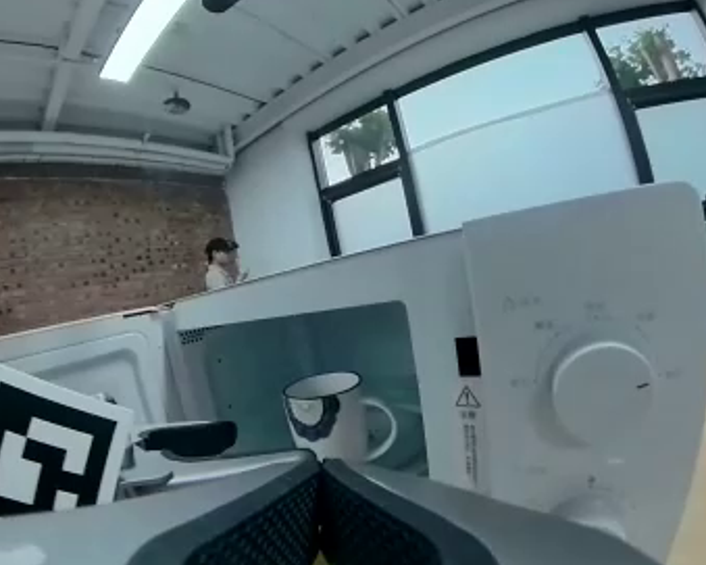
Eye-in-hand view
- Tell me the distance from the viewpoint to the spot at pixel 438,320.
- 0.172m from the camera.
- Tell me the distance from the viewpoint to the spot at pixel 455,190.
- 2.389m from the camera.
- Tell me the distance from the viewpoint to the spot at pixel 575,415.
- 0.101m from the camera.
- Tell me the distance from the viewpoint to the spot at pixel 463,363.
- 0.166m from the camera.
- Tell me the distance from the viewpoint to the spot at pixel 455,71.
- 2.251m from the camera.
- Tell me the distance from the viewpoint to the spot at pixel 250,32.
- 1.890m from the camera.
